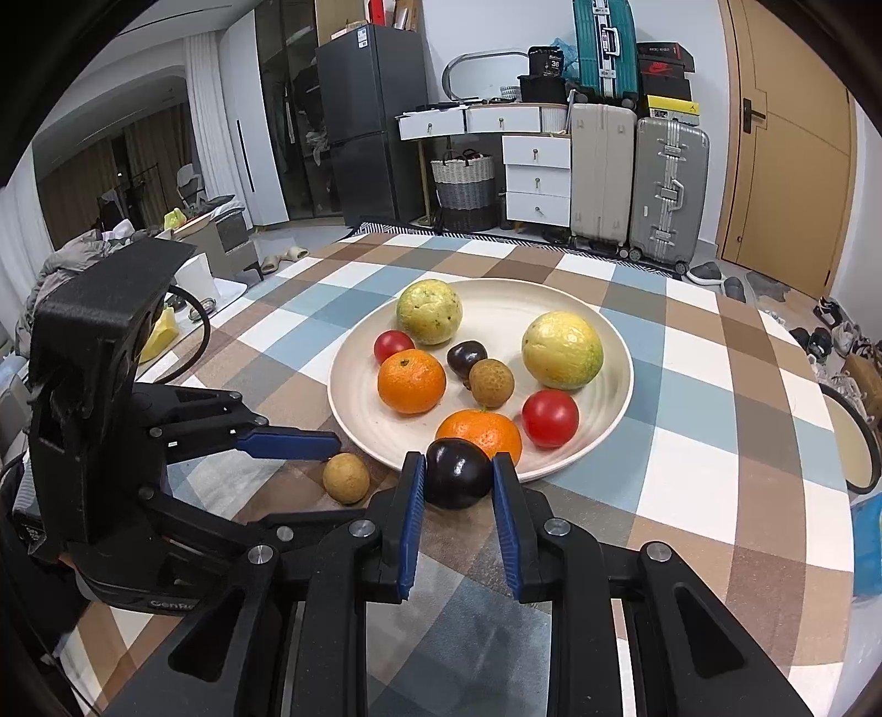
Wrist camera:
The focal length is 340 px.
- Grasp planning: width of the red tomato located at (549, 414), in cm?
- 3.0 cm
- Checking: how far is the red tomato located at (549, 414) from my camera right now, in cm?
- 16.7 cm
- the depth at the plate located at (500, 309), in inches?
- 11.2 in
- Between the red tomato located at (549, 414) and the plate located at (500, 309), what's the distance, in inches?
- 5.5 in
